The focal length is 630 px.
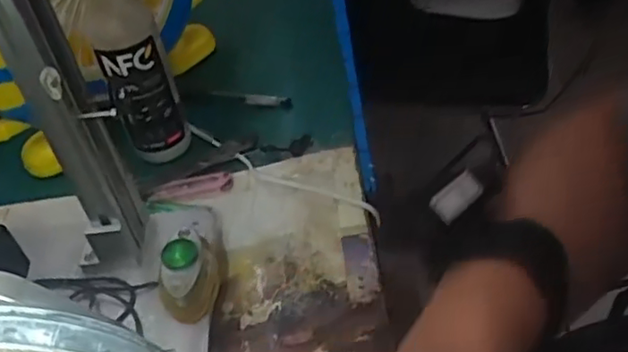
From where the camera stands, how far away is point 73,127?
0.36 meters

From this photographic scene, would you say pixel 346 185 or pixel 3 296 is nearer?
pixel 3 296

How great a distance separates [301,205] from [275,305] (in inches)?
3.33

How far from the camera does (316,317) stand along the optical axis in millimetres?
421

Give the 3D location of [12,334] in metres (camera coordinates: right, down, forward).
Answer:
(-0.095, 0.050, 0.199)

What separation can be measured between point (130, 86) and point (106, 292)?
15.7cm

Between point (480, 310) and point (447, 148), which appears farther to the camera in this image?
point (447, 148)

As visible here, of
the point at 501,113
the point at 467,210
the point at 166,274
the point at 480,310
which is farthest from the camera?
the point at 501,113

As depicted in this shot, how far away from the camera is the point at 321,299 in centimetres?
43.0

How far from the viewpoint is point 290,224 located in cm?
47.4

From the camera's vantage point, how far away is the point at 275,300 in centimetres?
43.5

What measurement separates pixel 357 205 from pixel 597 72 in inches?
27.38

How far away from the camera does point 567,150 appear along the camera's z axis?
403mm

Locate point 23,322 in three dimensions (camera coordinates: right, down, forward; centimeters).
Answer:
(-9.3, 4.7, 20.3)

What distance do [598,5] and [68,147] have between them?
828 millimetres

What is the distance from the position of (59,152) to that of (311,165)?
19.8cm

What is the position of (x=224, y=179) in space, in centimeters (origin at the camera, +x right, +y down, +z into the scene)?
(-7.3, 0.3, 51.2)

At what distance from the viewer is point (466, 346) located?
0.965ft

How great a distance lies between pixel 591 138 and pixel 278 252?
0.23 meters

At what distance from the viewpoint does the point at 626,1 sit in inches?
36.87

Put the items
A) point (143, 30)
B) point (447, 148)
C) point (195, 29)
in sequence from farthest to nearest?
1. point (447, 148)
2. point (195, 29)
3. point (143, 30)

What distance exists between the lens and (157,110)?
0.51 meters
